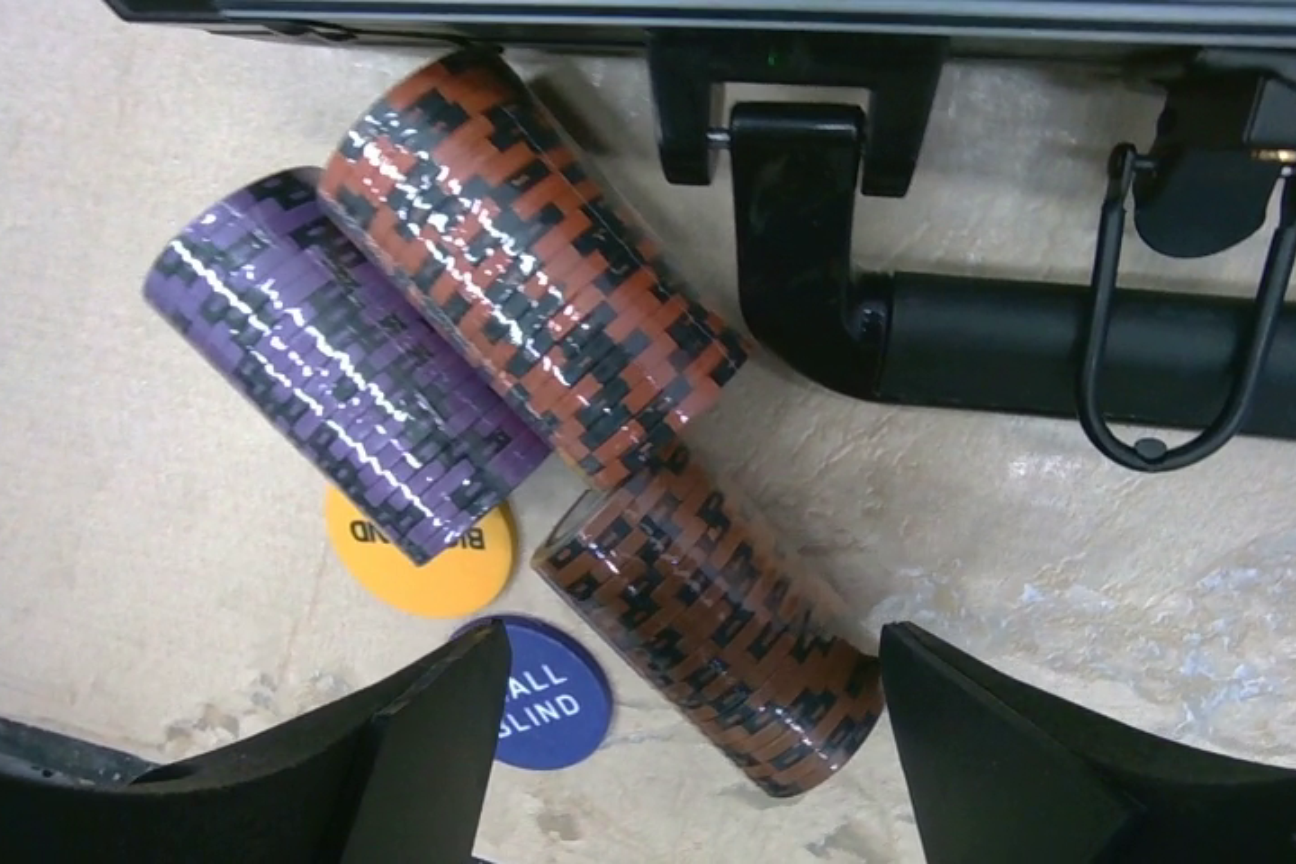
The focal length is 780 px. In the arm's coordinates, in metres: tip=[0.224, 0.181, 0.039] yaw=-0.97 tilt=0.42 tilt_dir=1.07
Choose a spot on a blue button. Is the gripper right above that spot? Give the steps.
Blue button: at (557, 710)
Where the gripper would land: (694, 634)
Gap right in the picture ≈ -0.043 m
Gap up in the picture ≈ -0.050 m
Picture right, in the arm's axes = (cos(yaw), sin(yaw)) = (cos(-0.97), sin(-0.97)) = (0.565, -0.825)
Picture up, in the arm's axes = (-sin(yaw), cos(yaw)) = (0.825, 0.565)
Move = gap right * picture right + gap up * picture up = -0.043 * (0.565, -0.825) + (-0.050) * (0.825, 0.565) = (-0.066, 0.007) m
Target = tip + move = (0.224, 0.181) + (-0.066, 0.007) = (0.158, 0.188) m
Distance to move = sqrt((-0.066)^2 + 0.007^2) = 0.066 m
Lined up (within 0.02 m)? 0.066 >= 0.02, so no
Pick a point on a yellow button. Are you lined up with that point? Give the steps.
Yellow button: at (441, 589)
Where the gripper would land: (694, 634)
Gap right in the picture ≈ -0.070 m
Gap up in the picture ≈ -0.017 m, after correcting for the viewing angle (in raw pixels, the point is above the landing spot)
Picture right, in the arm's axes = (cos(yaw), sin(yaw)) = (cos(-0.97), sin(-0.97)) = (0.565, -0.825)
Picture up, in the arm's axes = (-sin(yaw), cos(yaw)) = (0.825, 0.565)
Move = gap right * picture right + gap up * picture up = -0.070 * (0.565, -0.825) + (-0.017) * (0.825, 0.565) = (-0.054, 0.048) m
Target = tip + move = (0.224, 0.181) + (-0.054, 0.048) = (0.170, 0.229) m
Distance to move = sqrt((-0.054)^2 + 0.048^2) = 0.072 m
Lined up (within 0.02 m)? 0.072 >= 0.02, so no
